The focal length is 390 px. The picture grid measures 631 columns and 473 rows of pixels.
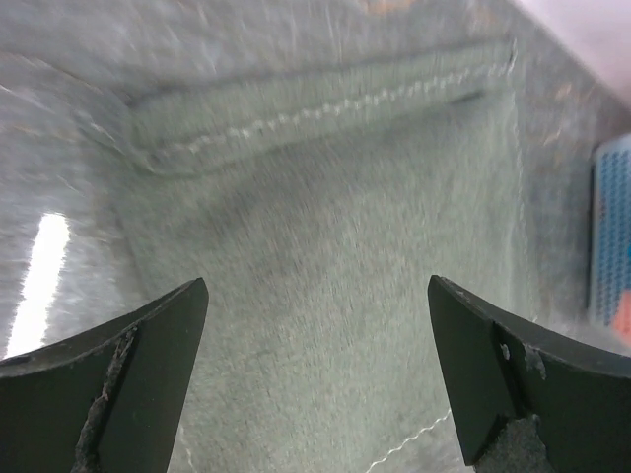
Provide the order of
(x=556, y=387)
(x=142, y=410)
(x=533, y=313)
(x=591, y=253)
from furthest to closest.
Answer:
(x=591, y=253)
(x=533, y=313)
(x=142, y=410)
(x=556, y=387)

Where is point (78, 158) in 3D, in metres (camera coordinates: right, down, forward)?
(-0.159, -0.053, 0.251)

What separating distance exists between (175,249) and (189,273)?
0.070ft

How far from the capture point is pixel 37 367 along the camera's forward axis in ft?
0.222

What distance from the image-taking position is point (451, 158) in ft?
1.358

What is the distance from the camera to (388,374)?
40.2 cm

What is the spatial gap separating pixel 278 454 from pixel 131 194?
257mm

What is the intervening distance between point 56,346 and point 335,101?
11.90 inches

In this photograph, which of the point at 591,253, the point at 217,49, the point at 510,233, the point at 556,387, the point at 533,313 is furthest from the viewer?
the point at 591,253

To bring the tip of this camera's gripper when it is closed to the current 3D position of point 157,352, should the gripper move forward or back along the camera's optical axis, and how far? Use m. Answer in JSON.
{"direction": "back", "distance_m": 0.044}

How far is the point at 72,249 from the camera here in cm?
25.5

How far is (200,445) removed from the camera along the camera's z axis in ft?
1.021

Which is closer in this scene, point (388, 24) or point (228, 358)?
point (228, 358)

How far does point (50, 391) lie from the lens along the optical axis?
6.4 cm

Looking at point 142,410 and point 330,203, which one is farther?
point 330,203

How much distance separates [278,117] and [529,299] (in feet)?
1.342

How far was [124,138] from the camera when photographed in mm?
263

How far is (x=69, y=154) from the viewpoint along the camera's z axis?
0.249 m

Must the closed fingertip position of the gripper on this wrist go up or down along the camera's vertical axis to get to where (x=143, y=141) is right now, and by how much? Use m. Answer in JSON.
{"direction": "up", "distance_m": 0.087}

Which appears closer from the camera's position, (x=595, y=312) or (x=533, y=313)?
(x=533, y=313)

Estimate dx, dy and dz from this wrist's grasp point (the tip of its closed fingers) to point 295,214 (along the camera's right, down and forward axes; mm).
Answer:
(-20, -39, 182)

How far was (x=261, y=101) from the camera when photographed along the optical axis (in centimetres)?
30.7

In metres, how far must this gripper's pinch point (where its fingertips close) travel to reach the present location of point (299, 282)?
0.192

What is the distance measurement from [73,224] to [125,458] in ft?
0.696

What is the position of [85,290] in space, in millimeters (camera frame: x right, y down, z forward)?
(-161, 35, 261)

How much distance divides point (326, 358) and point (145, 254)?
18.6cm

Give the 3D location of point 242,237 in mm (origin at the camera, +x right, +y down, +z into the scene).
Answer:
(-63, 0, 311)
